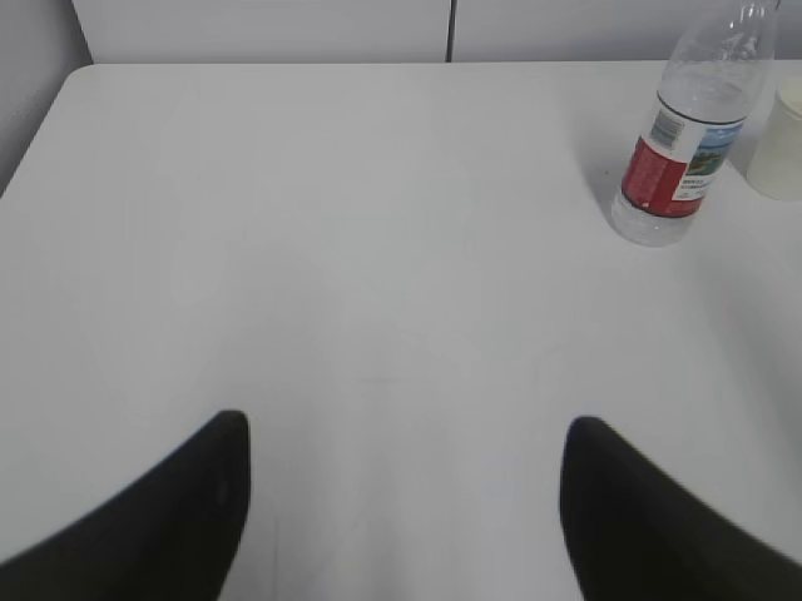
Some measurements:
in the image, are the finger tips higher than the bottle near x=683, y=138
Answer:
No.
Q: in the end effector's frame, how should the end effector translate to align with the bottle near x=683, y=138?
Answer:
Right 18.8 centimeters, up 1.1 centimeters.
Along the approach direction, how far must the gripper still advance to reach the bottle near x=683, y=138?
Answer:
About 33.0 centimeters.
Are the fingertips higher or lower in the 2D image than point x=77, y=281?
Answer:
Lower.
